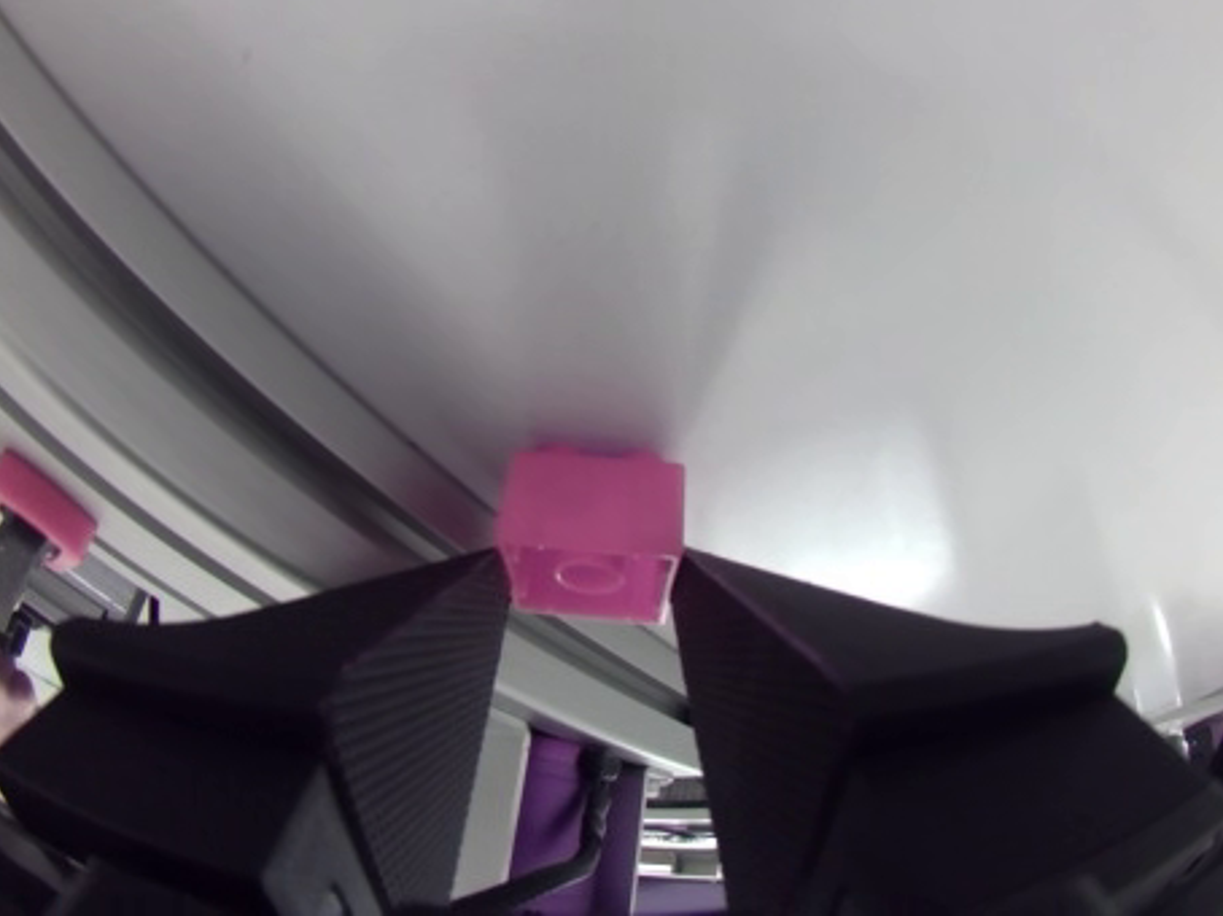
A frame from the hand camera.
For a 5.2cm opening, is the pink duplo brick at (591, 524) narrow enough?
Answer: yes
From where this photo was taken, how far away is the pink duplo brick at (591, 524)?
Answer: About 9.6cm.
